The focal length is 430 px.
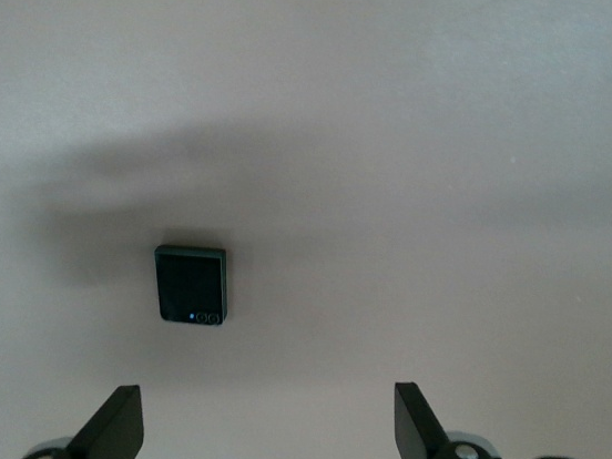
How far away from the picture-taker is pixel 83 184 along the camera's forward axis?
0.44 metres

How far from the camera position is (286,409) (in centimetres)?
49.2

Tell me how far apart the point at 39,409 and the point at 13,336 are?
4.28 inches

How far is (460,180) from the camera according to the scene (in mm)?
392

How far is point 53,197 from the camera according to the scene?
0.45m

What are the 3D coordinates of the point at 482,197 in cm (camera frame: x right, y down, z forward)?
(16.1, -2.9, 39.4)

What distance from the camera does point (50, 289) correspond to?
1.586ft

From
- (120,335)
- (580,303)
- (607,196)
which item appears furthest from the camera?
(120,335)

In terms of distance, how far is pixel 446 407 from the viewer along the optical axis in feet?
1.52

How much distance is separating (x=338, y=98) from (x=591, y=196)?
0.788ft

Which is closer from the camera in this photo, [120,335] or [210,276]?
[210,276]

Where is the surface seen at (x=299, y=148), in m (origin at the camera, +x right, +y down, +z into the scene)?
(-0.006, -0.076, 0.401)

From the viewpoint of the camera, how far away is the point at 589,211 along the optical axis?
1.266 ft

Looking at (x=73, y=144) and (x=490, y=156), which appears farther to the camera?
(x=73, y=144)

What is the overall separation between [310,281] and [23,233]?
0.32m

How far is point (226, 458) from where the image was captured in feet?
1.73

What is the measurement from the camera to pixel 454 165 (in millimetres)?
389

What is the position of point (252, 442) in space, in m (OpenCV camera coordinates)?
(-0.065, 0.259, 0.513)

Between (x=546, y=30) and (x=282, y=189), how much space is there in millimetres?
257

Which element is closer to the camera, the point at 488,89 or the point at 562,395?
the point at 488,89

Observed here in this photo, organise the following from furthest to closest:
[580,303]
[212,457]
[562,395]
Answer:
[212,457] > [562,395] > [580,303]

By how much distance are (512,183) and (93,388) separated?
0.52m

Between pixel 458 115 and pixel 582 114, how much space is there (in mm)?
101
